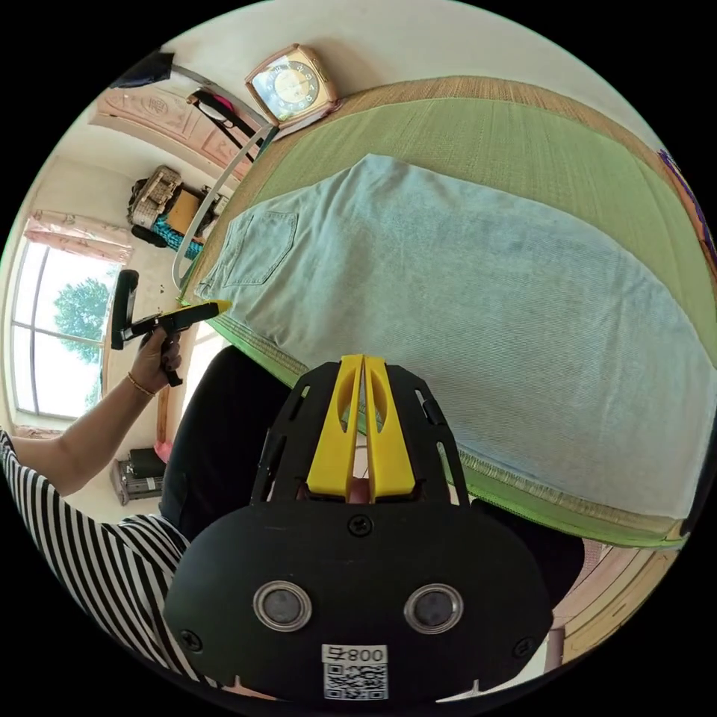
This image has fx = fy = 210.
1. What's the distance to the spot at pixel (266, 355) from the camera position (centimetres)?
Approximately 28.3 centimetres
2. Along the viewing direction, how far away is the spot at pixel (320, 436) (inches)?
Approximately 2.9 inches
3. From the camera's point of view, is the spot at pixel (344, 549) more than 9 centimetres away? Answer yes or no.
No
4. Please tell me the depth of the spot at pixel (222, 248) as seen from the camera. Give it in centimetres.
Approximately 46.6 centimetres
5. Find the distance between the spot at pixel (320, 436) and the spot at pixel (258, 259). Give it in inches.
Approximately 14.9 inches
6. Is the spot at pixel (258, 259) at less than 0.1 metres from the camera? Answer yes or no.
No
